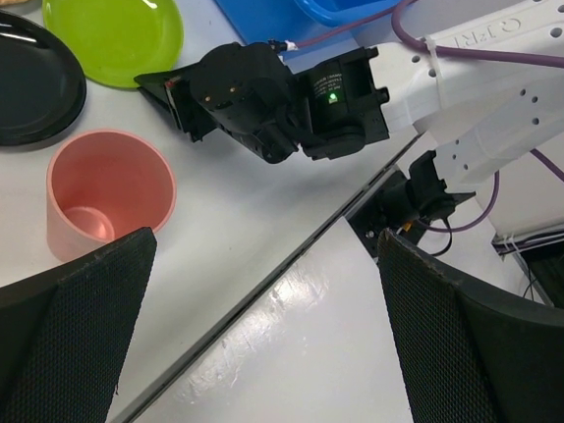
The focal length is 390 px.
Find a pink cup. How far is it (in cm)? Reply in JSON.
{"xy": [112, 185], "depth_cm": 33.4}
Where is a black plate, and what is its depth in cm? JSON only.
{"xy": [25, 79], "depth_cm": 37.7}
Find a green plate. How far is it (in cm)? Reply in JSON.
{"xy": [112, 13], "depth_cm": 46.3}
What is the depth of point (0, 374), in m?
0.07
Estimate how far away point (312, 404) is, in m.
0.43
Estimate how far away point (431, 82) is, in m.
0.32
